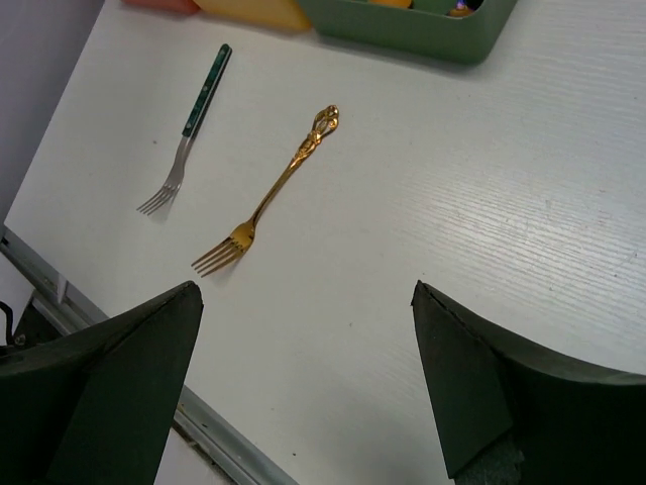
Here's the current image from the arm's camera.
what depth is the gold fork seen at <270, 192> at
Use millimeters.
384 mm
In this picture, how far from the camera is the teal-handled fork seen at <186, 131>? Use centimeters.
44.2 cm
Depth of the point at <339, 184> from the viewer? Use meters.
0.355 m
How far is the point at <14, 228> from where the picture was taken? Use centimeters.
59.2 cm
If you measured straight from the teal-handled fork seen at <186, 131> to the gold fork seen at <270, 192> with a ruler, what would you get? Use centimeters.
14.1 cm
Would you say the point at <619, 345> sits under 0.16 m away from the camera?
no
